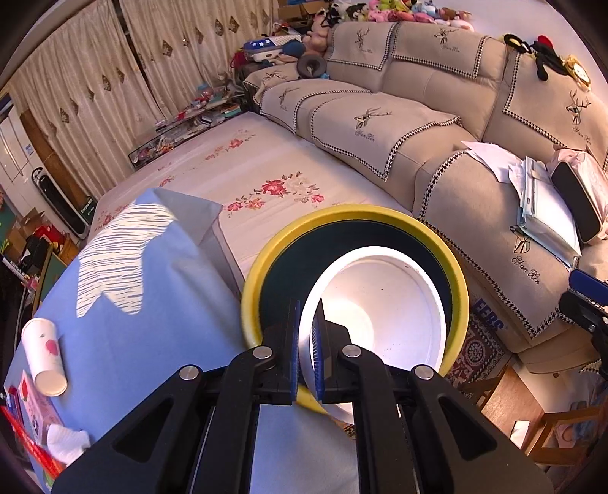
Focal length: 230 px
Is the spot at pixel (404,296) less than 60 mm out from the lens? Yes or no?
No

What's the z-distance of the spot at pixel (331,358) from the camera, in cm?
Its depth is about 7.3 cm.

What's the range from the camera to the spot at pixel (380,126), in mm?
The spot at pixel (380,126) sits about 771 mm away.

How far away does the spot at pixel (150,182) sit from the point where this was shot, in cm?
144.3 cm.

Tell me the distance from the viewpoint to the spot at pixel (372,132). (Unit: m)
It's roughly 0.786 m from the lens.

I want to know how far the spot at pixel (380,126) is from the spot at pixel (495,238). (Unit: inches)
My estimate is 22.8 in.

